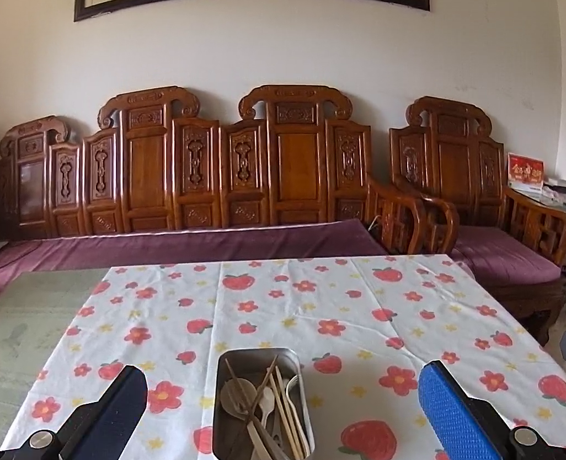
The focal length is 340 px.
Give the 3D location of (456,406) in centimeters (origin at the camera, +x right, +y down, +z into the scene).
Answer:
(5.1, 4.9, 7.9)

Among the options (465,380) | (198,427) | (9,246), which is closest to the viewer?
(198,427)

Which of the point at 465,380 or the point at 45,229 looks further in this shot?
the point at 45,229

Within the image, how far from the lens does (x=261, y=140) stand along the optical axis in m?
1.508

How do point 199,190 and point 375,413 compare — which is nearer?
point 375,413

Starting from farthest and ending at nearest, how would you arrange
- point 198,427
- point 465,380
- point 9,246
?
1. point 9,246
2. point 465,380
3. point 198,427

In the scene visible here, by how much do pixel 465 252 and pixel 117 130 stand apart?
1.623 m

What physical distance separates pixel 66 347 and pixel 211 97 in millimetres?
1274

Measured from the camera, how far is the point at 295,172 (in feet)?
5.020

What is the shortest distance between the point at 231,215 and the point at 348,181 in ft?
1.845

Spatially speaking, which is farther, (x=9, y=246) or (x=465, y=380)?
(x=9, y=246)

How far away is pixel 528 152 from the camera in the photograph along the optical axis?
63.59 inches

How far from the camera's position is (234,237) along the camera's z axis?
1384 mm

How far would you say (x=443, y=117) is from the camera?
5.007 ft

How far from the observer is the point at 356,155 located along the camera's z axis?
153.6 centimetres

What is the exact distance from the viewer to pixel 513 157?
1.565 m

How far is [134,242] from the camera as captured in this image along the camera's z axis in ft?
4.456

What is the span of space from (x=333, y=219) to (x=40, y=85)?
172.1 cm

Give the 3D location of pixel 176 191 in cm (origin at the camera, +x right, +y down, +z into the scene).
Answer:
(-48.8, -18.6, 150.3)

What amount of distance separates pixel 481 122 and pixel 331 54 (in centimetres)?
85.9

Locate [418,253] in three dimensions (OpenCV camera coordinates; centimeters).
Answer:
(44.5, 6.9, 105.3)

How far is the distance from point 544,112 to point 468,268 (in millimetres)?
1426

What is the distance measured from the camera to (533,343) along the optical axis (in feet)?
1.789
